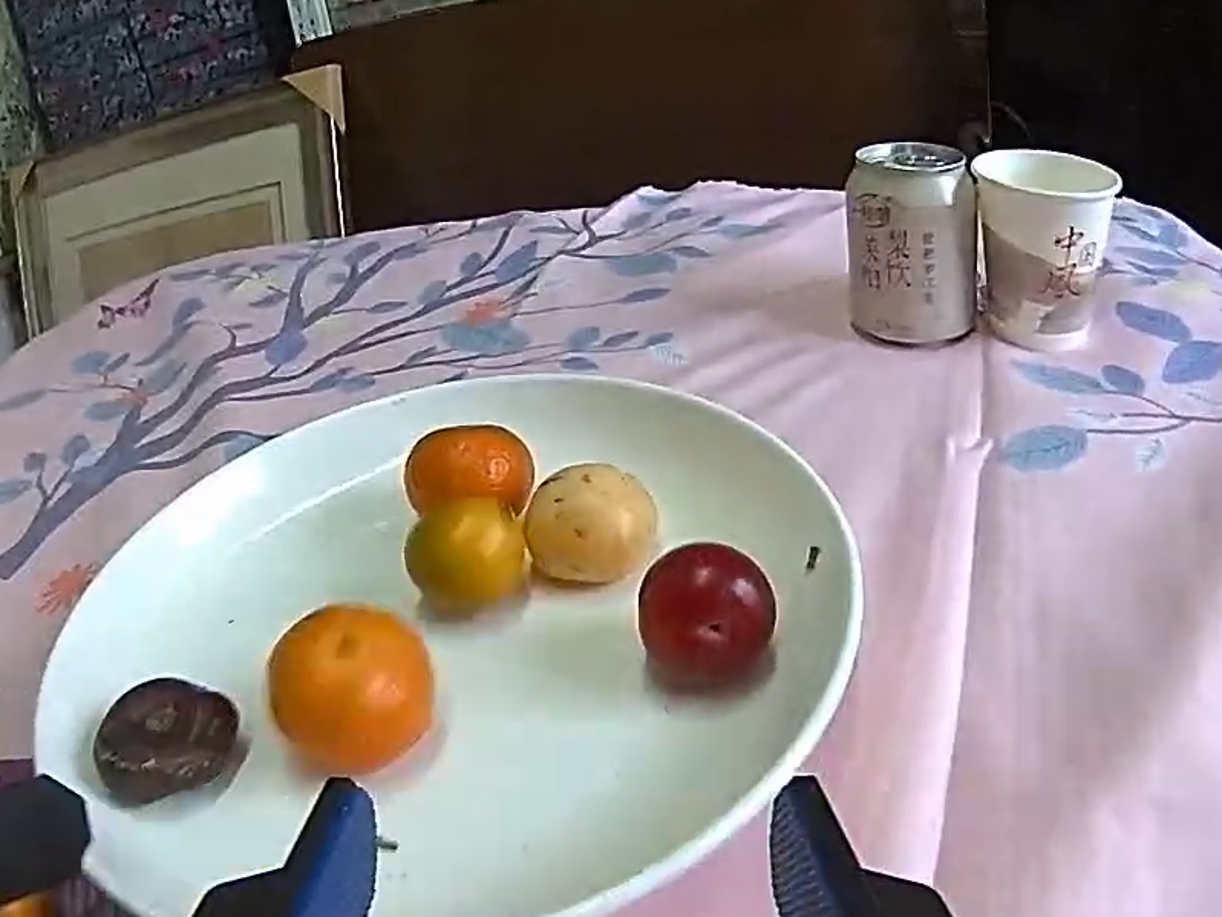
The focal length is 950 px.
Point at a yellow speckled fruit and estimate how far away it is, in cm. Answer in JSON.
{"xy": [591, 522], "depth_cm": 29.5}
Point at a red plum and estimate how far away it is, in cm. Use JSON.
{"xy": [706, 614], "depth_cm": 24.9}
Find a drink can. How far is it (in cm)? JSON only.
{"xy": [913, 242], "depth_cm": 39.7}
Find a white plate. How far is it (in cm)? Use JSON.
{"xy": [205, 591], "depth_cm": 33.2}
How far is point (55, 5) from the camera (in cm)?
124.2
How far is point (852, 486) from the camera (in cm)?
34.5
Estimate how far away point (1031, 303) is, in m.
0.394
